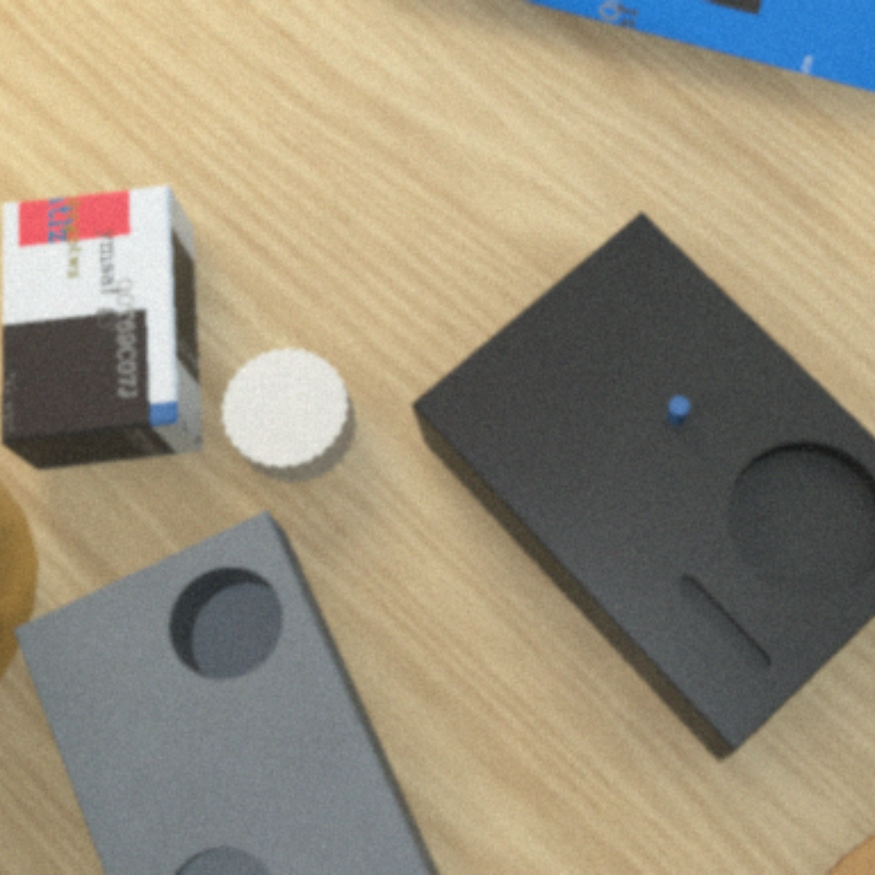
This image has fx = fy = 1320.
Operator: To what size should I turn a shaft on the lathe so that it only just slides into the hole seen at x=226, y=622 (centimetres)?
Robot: 2.4
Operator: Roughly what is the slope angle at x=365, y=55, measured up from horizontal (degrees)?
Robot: 0
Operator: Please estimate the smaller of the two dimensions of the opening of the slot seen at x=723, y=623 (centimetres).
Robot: 0.4
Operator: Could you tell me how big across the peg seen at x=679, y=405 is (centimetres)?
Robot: 0.4
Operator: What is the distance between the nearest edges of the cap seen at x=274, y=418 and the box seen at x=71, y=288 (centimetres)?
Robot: 0.8
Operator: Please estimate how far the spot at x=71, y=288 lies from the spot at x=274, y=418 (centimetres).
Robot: 5.5
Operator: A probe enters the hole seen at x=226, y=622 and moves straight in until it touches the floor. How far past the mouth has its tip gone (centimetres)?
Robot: 1.8
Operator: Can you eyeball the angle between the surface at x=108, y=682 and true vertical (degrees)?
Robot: 90
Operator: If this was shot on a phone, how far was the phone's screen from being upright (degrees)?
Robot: 71
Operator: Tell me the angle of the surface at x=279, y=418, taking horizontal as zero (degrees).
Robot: 0
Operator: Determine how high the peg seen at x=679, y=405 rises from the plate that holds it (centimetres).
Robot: 0.7
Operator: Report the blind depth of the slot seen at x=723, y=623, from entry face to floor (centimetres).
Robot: 0.3
